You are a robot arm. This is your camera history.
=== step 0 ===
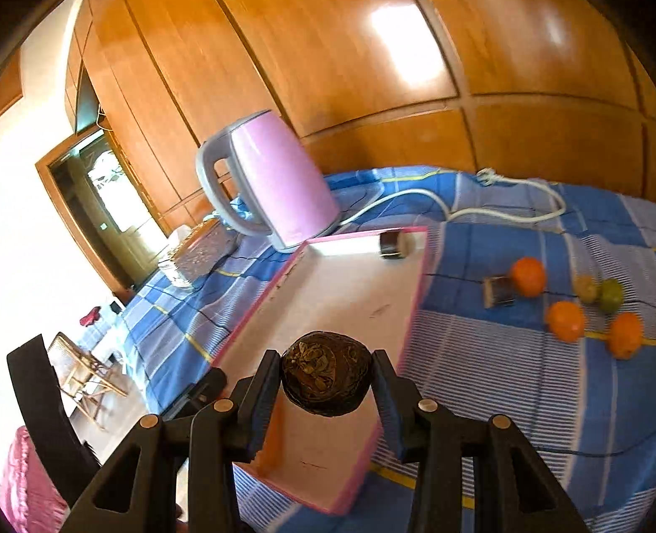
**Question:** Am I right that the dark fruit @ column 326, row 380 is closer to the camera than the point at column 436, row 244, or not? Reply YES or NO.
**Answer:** YES

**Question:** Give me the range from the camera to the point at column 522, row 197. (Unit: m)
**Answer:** 0.30 m

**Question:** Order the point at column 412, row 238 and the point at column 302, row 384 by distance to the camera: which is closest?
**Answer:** the point at column 302, row 384

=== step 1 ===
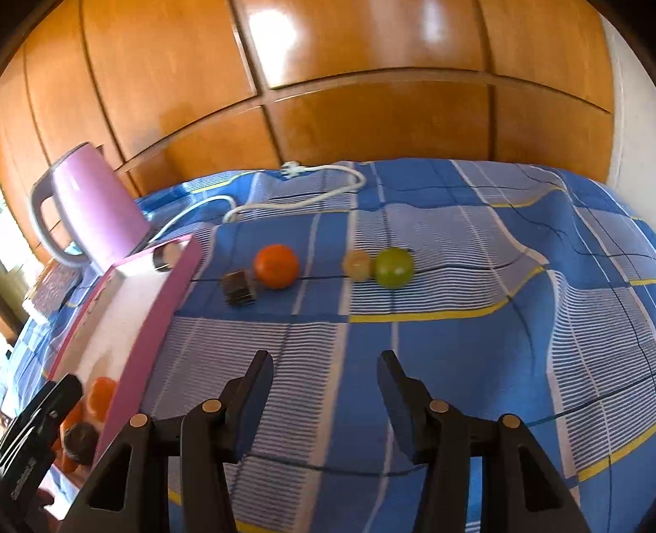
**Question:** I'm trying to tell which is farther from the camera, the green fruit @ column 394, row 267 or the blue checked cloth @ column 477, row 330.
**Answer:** the green fruit

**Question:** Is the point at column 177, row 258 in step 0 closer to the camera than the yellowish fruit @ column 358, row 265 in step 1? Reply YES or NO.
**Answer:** NO

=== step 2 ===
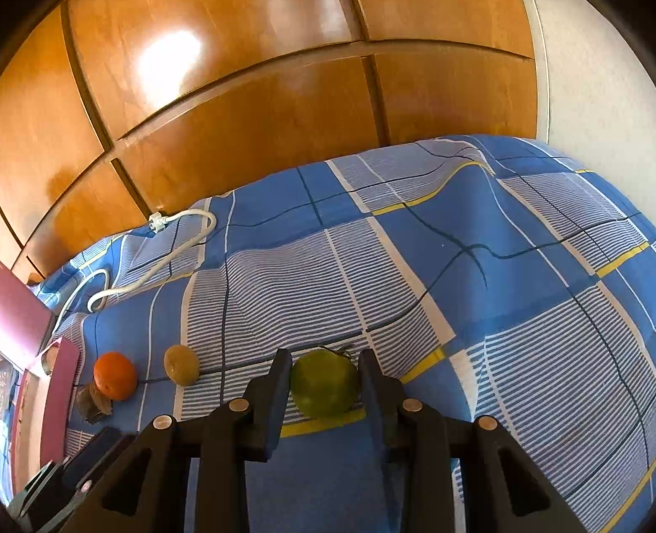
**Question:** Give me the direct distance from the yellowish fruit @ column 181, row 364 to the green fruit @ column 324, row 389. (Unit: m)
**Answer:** 0.10 m

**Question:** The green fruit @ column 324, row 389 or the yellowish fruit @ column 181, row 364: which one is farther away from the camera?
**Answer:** the yellowish fruit

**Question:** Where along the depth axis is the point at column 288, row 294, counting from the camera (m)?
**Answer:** 0.18 m

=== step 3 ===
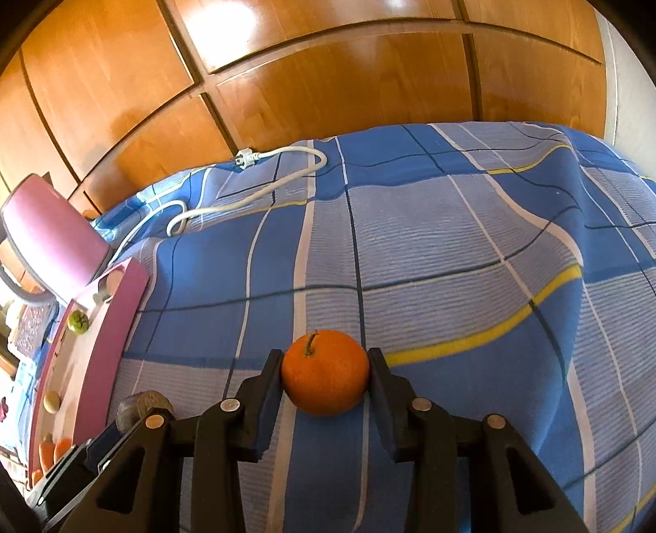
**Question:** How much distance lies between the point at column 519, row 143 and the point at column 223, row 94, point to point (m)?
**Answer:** 0.41 m

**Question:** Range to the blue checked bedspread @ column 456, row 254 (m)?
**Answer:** 0.15 m

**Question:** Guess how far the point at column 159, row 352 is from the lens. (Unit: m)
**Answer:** 0.16 m

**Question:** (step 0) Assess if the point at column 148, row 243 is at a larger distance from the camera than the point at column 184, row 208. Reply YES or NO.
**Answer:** YES

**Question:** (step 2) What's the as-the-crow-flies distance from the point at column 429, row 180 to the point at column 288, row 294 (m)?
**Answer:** 0.19 m

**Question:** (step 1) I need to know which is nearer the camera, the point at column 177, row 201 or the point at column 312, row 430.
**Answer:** the point at column 312, row 430

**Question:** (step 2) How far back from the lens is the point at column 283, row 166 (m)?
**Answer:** 0.35 m

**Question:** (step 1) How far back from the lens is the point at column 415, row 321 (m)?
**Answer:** 0.17 m

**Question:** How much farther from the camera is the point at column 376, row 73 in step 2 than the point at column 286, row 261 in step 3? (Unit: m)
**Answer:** 0.10 m

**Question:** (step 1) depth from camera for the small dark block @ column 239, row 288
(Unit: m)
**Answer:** 0.21 m

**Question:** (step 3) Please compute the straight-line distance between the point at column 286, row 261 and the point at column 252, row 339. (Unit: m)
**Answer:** 0.06 m

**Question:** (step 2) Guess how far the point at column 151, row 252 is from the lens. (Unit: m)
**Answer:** 0.27 m

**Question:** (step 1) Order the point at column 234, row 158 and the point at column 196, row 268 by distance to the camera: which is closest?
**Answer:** the point at column 196, row 268

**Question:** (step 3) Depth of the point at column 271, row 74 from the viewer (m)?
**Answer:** 0.28 m

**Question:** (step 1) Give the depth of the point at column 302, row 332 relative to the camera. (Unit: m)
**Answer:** 0.19 m

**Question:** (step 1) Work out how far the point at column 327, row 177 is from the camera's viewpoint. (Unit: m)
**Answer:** 0.37 m

